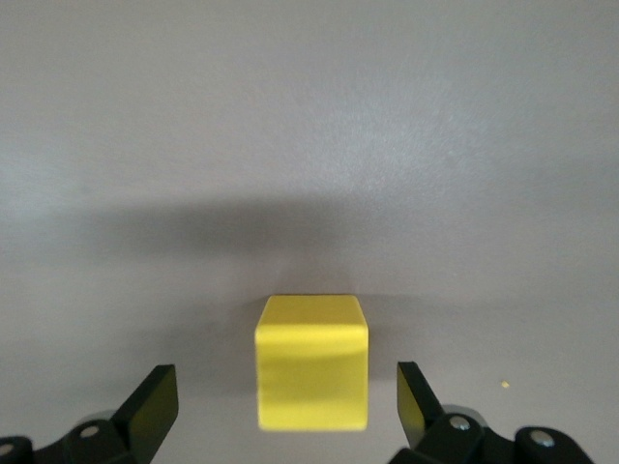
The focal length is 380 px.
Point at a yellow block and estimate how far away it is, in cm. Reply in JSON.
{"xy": [310, 335], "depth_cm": 15.8}
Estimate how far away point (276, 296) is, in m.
0.206
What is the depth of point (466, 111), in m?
0.194
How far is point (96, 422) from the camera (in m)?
0.107
